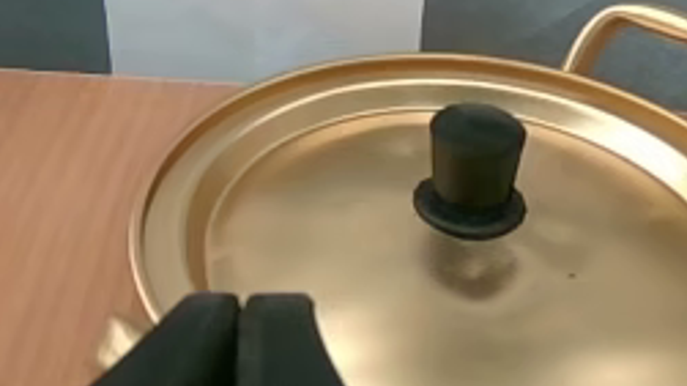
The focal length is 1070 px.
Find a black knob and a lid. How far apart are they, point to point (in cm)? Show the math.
Black knob: pixel (466, 201), depth: about 26.1 cm
Lid: pixel (570, 302), depth: about 24.4 cm
Difference in the image plane: about 3.1 cm
Depth difference = 26.1 - 24.4 = 1.7 cm
Distance = sqrt(difference in the image plane^2 + depth difference^2) = sqrt(3.1^2 + 1.7^2) = 3.5 cm
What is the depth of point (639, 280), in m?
0.256
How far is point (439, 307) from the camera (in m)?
0.238
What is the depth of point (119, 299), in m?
0.341
